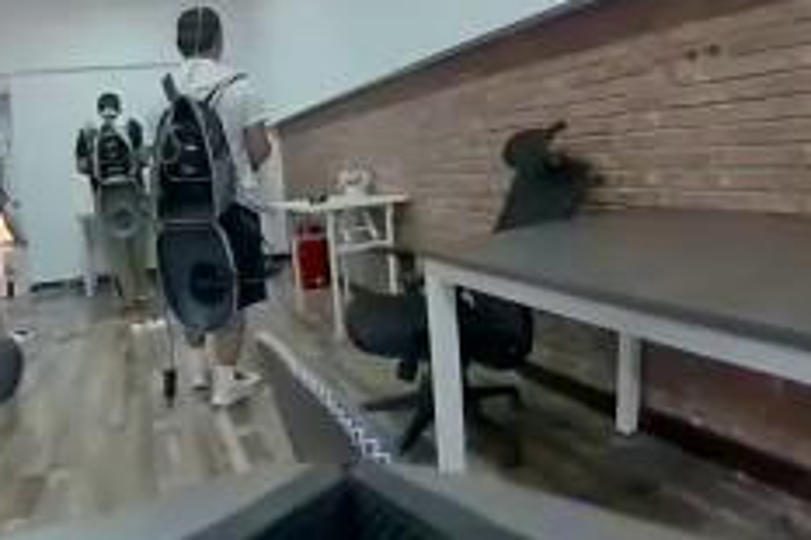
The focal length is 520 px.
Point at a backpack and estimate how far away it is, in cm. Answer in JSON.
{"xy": [196, 179], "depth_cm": 190.3}
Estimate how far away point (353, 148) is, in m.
3.512
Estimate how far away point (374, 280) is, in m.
3.354
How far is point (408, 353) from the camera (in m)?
1.523
